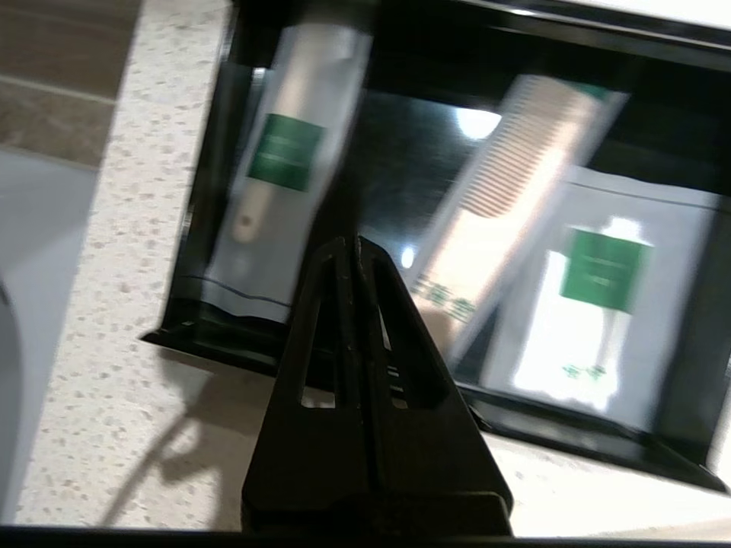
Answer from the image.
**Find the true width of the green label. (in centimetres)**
2.7 cm

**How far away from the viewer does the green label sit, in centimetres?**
19.8 cm

